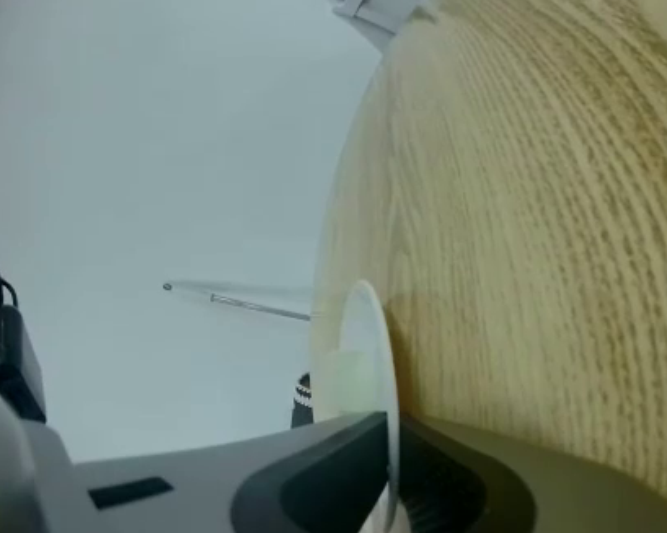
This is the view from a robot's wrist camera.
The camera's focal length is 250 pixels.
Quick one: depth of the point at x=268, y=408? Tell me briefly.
Depth: 91.8 cm.
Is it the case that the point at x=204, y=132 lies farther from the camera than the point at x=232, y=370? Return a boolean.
False
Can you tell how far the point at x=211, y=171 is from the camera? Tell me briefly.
68.2 cm or so.
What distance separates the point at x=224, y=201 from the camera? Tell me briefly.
About 71.1 cm from the camera.
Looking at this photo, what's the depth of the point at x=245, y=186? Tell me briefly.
Roughly 70.9 cm from the viewpoint.
